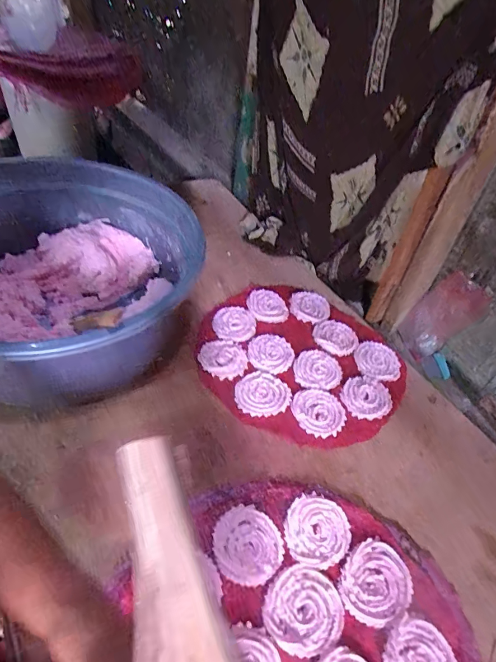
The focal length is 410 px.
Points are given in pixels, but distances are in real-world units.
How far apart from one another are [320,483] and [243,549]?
136 mm

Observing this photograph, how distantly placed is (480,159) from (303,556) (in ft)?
1.98

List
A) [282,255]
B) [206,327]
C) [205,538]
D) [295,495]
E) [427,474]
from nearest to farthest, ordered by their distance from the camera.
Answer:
[205,538] < [295,495] < [427,474] < [206,327] < [282,255]

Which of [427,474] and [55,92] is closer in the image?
[427,474]

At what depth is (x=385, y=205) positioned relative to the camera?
2.281 ft

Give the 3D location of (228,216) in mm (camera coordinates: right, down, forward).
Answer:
(-46, -273, 989)

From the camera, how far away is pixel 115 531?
0.46 metres

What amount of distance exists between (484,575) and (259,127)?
2.995ft

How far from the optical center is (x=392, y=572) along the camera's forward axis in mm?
462

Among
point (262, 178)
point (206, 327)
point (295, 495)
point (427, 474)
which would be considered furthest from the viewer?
point (262, 178)

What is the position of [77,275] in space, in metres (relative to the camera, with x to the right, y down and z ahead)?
(-0.281, -0.091, 0.683)

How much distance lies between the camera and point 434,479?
22.48 inches

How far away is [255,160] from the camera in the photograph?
1025mm

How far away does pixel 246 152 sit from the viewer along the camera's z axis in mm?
1109

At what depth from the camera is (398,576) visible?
460 millimetres

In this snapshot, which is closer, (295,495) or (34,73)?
(295,495)

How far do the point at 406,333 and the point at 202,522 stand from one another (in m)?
0.61

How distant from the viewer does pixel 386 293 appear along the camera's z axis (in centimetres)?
82.7

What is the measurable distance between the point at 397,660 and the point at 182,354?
45.9cm

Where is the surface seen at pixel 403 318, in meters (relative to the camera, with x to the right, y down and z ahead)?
(0.330, -0.026, 0.881)

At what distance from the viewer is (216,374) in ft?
2.09

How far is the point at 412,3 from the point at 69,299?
0.67m

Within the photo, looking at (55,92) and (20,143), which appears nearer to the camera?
(55,92)
